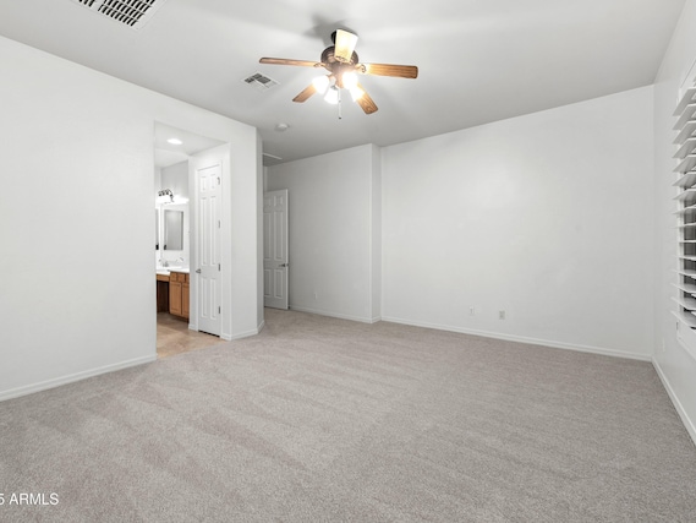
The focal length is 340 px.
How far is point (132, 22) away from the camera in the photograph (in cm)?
255

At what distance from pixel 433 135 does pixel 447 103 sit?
1.11 metres

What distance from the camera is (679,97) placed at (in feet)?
7.67

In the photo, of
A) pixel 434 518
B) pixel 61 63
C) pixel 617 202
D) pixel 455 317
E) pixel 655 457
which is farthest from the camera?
pixel 455 317

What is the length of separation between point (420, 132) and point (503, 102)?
125cm

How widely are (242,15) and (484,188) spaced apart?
11.0 ft

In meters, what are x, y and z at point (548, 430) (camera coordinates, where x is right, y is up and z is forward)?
(1.32, -1.11, 2.18)

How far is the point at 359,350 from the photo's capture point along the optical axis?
3.94 meters

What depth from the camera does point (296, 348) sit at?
4042mm

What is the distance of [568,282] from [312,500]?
3.68 m

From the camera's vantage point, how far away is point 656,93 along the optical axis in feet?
10.5

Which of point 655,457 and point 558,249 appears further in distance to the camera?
point 558,249

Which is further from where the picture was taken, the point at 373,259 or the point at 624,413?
the point at 373,259

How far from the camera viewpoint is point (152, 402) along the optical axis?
2662mm

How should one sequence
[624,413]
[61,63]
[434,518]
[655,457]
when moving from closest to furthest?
[434,518]
[655,457]
[624,413]
[61,63]

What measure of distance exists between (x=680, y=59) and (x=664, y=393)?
256 cm

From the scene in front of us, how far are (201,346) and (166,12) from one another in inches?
130

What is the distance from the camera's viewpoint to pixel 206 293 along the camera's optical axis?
15.5 ft

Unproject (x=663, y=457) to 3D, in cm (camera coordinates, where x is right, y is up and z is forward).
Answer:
(180, -111, 186)

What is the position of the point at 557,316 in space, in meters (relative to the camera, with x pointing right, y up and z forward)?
(2.51, -0.66, 3.96)

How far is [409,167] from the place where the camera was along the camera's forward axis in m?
5.19

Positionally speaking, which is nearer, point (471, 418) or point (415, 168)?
point (471, 418)

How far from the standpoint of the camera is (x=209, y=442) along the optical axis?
210 centimetres
